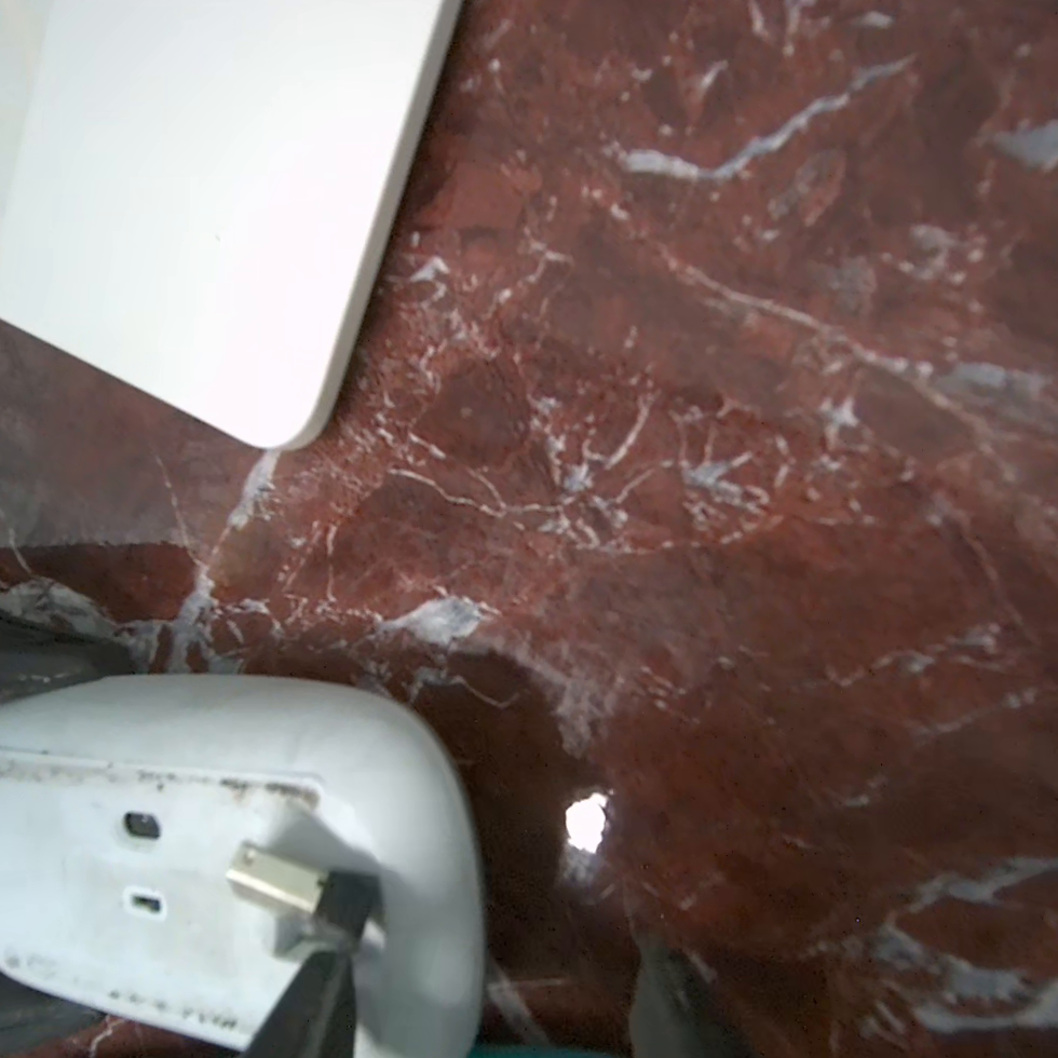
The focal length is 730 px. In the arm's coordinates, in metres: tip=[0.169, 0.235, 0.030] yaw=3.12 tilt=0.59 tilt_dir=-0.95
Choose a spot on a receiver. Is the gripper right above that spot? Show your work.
Receiver: at (298, 892)
Going straight down, the gripper lands at: (551, 911)
Offset right in the image ≈ -0.026 m
Offset up in the image ≈ 0.010 m
Image right, in the arm's axes = (cos(yaw), sin(yaw)) = (cos(3.12), sin(3.12)) = (-1.000, 0.022)
Image up, in the arm's axes = (-sin(yaw), cos(yaw)) = (-0.022, -1.000)
Move = offset right * image right + offset up * image up = -0.026 * (-1.000, 0.022) + 0.010 * (-0.022, -1.000) = (0.026, -0.011) m
New position = tip + move = (0.169, 0.235) + (0.026, -0.011) = (0.195, 0.224) m
Distance to move = sqrt(0.026^2 + (-0.011)^2) = 0.028 m
Lined up (within 0.02 m)? 0.028 >= 0.02, so no
